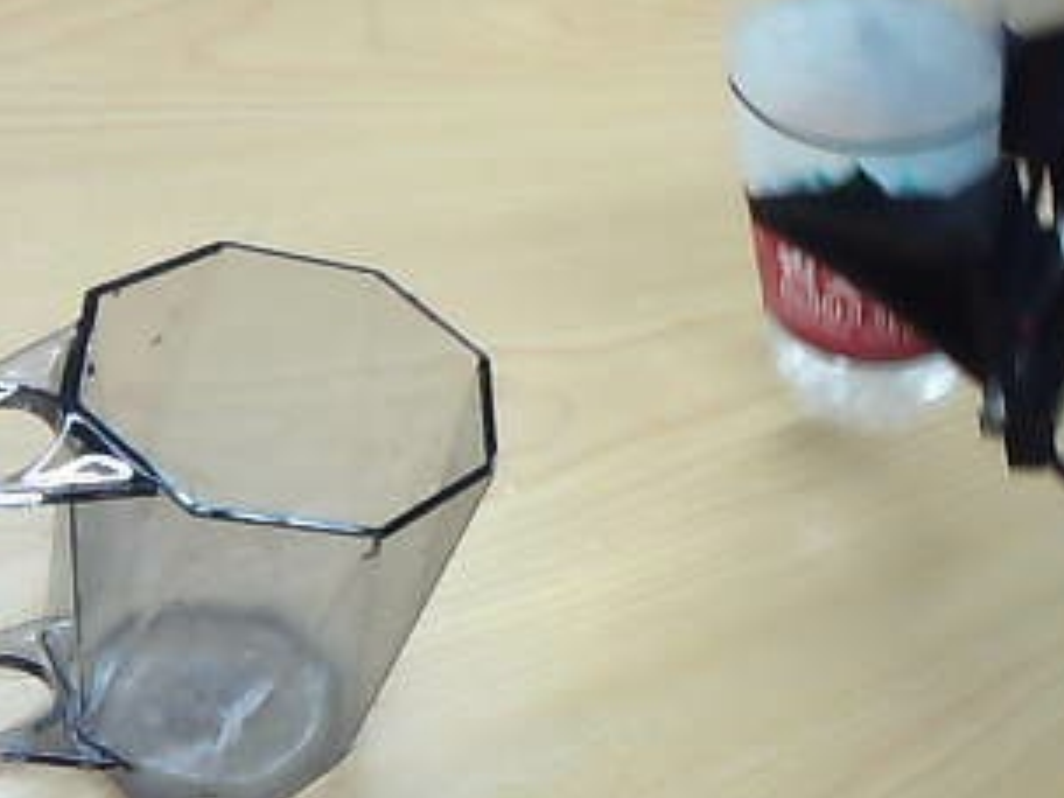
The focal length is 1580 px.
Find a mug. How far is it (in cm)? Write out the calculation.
Pixel: (267, 463)
Opposite edges: (86, 766), (258, 251)
Span in pixels = sqrt((258 - 86)^2 + (766 - 251)^2) = 543 px
Physical span: about 11.2 cm
Distance from the camera = focal length * physical span / span in pixels = 1580 * 11.2 / 543 = 32.6 cm
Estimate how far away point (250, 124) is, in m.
0.53
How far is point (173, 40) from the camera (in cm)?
54.8
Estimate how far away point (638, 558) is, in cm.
44.9
